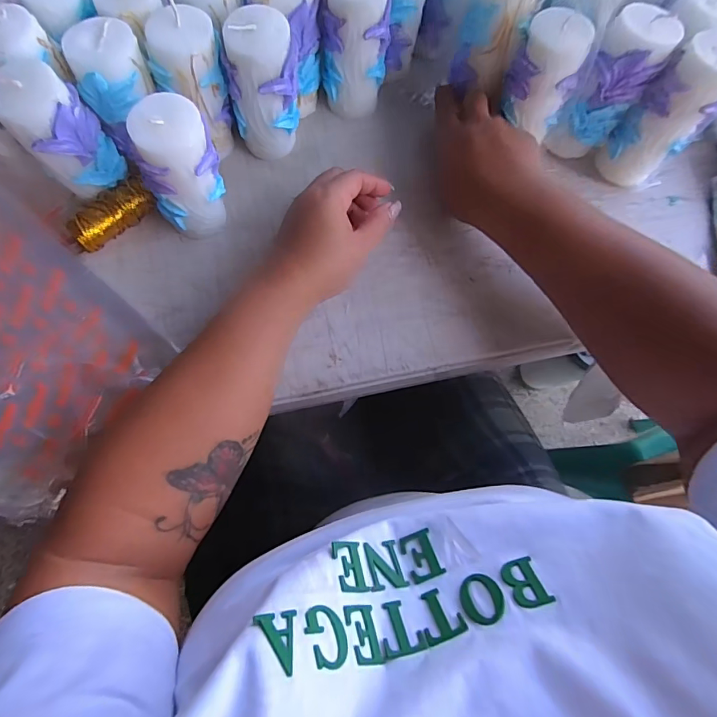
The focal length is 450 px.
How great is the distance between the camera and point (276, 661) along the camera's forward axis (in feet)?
0.560

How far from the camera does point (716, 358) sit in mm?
282

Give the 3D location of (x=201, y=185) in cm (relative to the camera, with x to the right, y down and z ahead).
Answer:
(-11.3, -12.5, 30.4)

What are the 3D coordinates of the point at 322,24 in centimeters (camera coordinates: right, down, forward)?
(-2.9, -26.5, 33.2)

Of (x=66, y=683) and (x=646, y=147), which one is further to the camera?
(x=646, y=147)

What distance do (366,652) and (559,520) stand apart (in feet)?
0.366

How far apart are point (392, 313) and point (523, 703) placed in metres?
0.248

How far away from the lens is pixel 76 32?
0.274 metres

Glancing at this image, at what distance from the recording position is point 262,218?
370 mm

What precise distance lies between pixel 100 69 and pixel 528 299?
0.355 metres

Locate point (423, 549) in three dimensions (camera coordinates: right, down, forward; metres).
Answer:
(0.032, 0.095, 0.238)

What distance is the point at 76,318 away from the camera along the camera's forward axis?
0.328m

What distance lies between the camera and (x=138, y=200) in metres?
0.338

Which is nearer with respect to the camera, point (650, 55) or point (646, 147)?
point (650, 55)

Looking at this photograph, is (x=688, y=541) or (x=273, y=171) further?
(x=273, y=171)

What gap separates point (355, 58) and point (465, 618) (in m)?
0.386

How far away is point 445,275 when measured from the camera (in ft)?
1.218

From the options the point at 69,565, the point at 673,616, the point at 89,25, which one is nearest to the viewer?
the point at 673,616

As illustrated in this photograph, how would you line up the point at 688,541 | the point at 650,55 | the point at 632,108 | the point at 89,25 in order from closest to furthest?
the point at 688,541 < the point at 89,25 < the point at 650,55 < the point at 632,108

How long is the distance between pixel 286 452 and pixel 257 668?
334 millimetres

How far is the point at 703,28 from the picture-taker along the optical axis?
32.2 cm

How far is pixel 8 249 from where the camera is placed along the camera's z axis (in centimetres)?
32.5

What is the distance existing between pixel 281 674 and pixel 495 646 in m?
0.085
